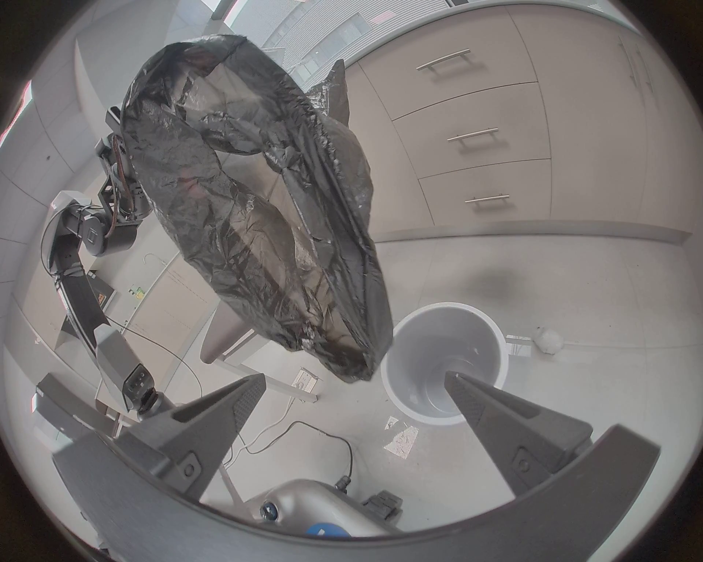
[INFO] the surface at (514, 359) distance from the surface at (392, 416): 38.1 centimetres
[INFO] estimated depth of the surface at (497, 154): 40.9 centimetres
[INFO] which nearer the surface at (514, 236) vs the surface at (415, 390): the surface at (415, 390)
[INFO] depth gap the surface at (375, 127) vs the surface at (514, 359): 12.8 centimetres
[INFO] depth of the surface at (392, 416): 47.8 centimetres
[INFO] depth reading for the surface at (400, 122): 47.6 centimetres
